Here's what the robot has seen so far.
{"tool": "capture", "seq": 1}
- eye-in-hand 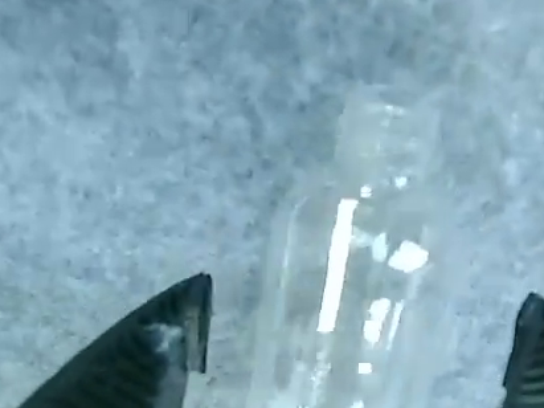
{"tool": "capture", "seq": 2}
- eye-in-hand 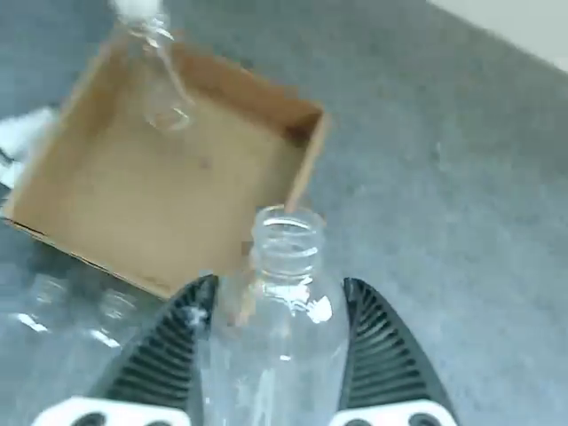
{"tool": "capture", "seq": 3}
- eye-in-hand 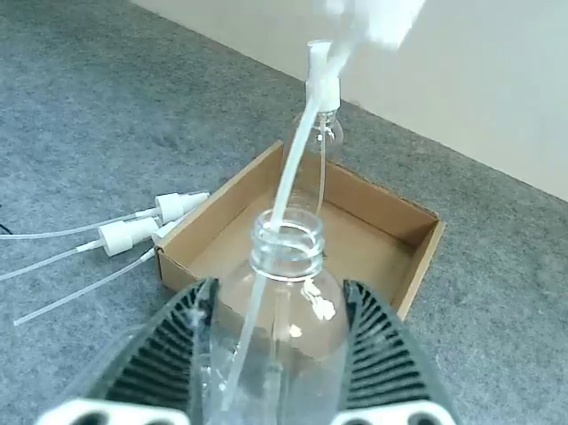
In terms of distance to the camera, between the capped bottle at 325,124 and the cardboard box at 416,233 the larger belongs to the cardboard box.
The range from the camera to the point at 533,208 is 40.4 cm.
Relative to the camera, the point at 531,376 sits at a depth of 27.6 cm.
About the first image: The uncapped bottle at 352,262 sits 15.2 cm from the camera.
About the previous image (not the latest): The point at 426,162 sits 32.5 cm from the camera.
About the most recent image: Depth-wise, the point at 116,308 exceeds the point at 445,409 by 18.9 cm.
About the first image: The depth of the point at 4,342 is 16.8 cm.
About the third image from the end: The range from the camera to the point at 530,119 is 13.4 cm.
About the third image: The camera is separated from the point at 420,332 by 28.6 cm.
